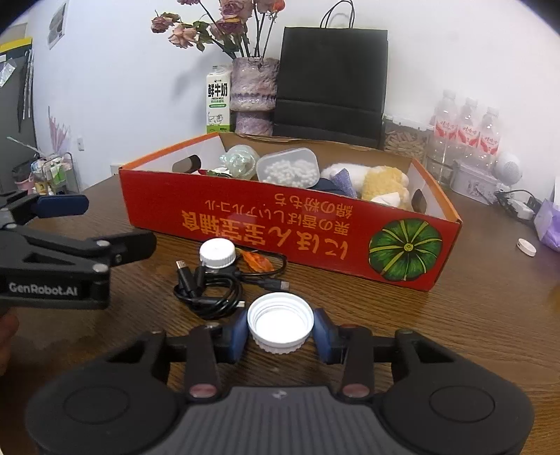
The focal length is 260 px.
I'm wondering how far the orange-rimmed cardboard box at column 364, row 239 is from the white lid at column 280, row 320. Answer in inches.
3.7 inches
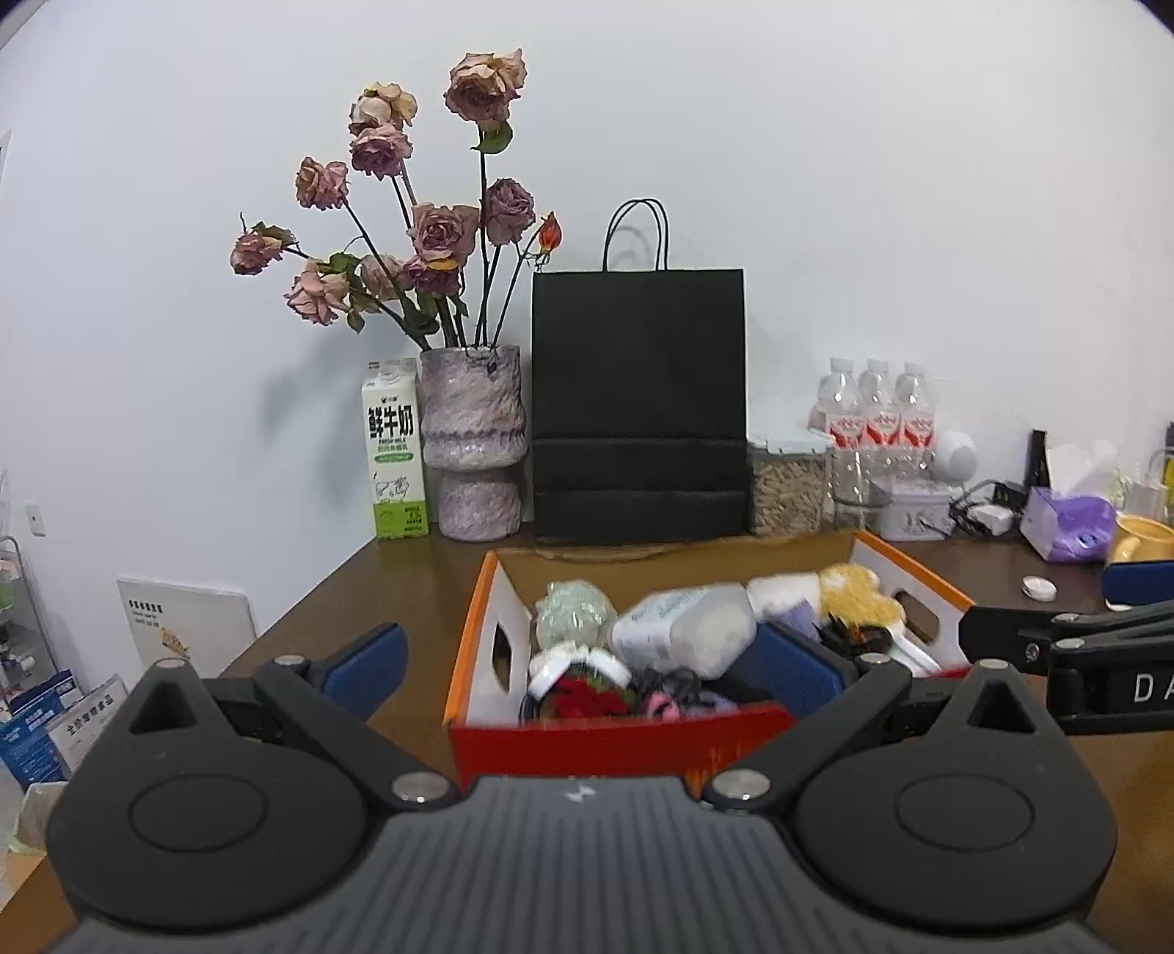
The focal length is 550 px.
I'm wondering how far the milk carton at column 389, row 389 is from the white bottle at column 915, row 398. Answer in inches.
28.8 inches
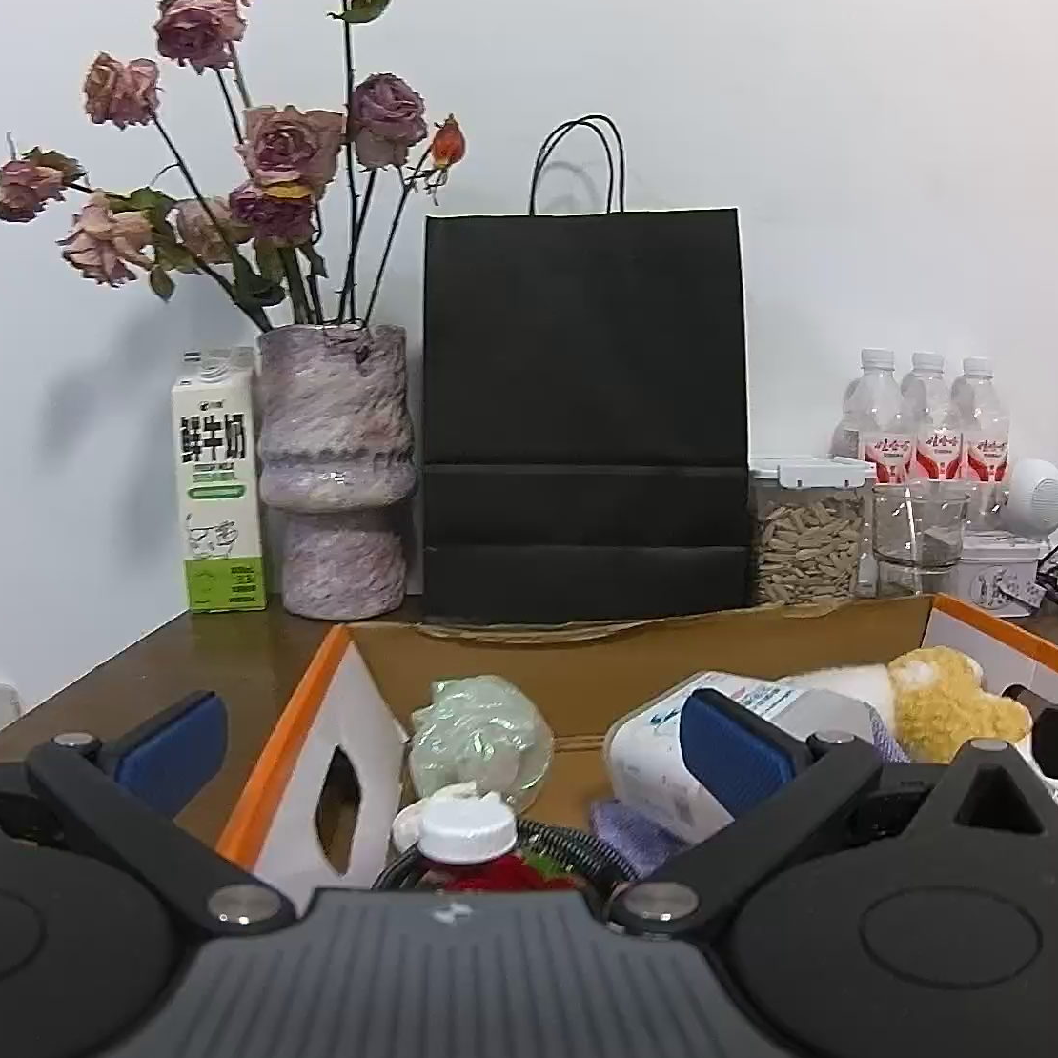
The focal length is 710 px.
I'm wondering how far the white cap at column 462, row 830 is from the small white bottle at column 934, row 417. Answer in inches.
24.4 inches
